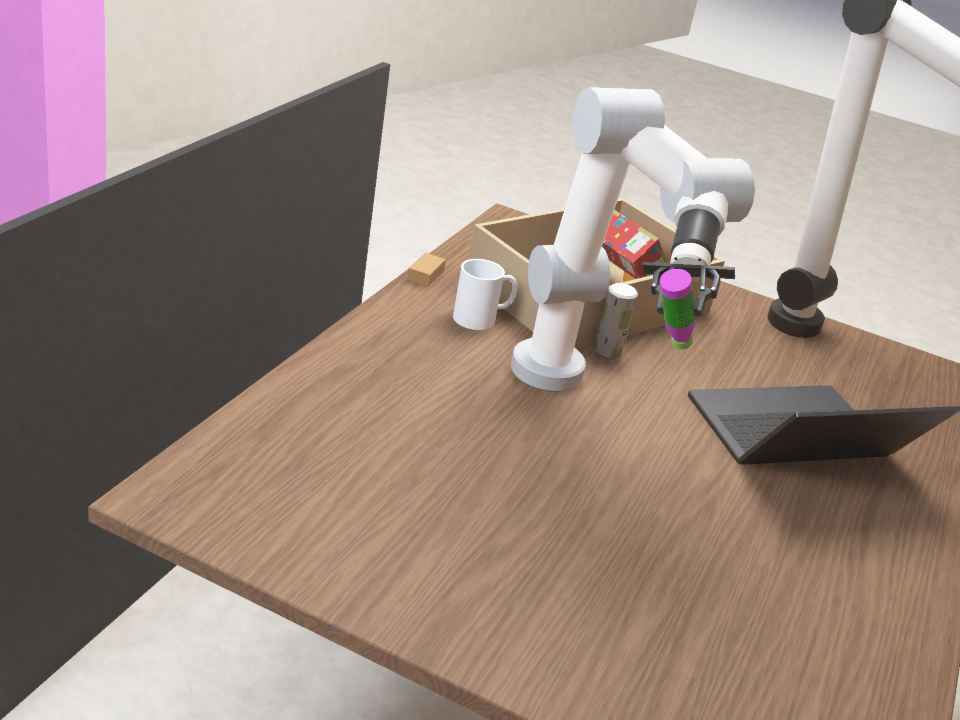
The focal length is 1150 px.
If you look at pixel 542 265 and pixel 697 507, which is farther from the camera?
pixel 542 265

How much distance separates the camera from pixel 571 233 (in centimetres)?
185.1

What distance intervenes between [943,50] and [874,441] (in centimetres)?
68.4

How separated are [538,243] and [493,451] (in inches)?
26.33

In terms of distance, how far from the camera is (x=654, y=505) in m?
1.76

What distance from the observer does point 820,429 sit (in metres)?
1.80

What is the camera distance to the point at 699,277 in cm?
167.4

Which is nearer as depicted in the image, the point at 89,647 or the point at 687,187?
the point at 687,187

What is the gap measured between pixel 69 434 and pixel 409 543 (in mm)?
747

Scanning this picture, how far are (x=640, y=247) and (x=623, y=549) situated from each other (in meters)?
0.76

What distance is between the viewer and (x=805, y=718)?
1444 millimetres

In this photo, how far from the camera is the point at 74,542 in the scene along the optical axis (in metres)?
2.14

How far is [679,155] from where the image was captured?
1723mm

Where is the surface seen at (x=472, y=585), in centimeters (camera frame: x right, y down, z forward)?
(-1.0, 30.3, 155.1)

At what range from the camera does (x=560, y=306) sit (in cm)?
193.0

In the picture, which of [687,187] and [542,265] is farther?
[542,265]

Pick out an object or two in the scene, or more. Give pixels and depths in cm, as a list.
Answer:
- can [615, 321]: 207.1 cm
- bottle [678, 307]: 158.1 cm

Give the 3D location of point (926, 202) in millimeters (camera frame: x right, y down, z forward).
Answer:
(2022, -713, 5221)
